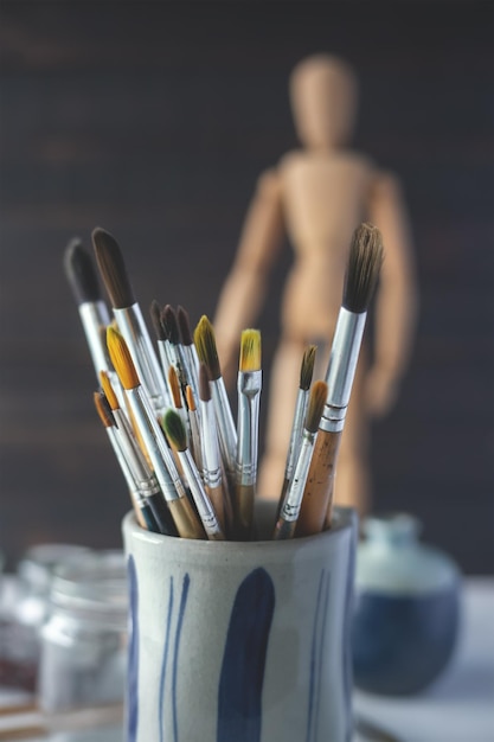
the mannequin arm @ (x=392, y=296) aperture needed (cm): 1.9
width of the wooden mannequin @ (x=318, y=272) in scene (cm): 8.8
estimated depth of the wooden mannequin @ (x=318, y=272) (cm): 63.9
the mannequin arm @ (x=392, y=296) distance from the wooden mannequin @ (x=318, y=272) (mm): 43
